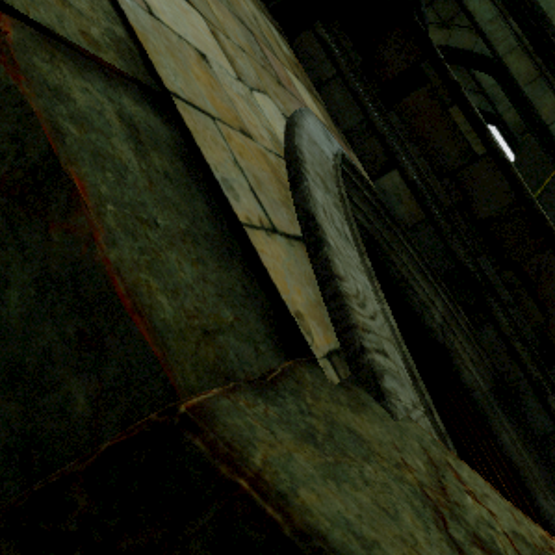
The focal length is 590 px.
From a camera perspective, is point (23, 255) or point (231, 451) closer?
point (231, 451)

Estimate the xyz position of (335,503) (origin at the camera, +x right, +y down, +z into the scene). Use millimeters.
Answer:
(90, 348, 905)

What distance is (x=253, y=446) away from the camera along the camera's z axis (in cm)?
90

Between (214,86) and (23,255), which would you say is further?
(214,86)

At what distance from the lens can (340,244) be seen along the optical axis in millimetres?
2012

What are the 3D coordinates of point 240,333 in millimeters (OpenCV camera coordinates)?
(-76, 119, 1267)

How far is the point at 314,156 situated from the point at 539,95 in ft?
37.7

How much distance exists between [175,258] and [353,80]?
430 cm

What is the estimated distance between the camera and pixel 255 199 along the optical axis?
5.47ft

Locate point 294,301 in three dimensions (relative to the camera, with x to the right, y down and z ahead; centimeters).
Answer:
(4, 6, 147)

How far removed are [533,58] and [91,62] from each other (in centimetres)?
1301

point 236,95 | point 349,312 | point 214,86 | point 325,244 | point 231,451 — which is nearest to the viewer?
point 231,451

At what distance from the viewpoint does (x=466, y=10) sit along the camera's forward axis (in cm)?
1279

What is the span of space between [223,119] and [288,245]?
0.47m

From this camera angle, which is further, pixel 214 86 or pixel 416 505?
pixel 214 86

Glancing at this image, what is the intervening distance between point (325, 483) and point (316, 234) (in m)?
1.03

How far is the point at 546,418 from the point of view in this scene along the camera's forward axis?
4.51 meters

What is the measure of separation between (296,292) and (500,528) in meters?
0.71

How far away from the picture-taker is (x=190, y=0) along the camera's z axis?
2.44 meters

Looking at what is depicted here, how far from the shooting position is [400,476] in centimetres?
116

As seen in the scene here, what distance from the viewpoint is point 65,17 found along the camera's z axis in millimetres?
1389

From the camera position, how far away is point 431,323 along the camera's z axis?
4351mm

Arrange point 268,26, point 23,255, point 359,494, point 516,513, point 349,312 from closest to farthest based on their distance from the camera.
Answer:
point 359,494 < point 23,255 < point 516,513 < point 349,312 < point 268,26
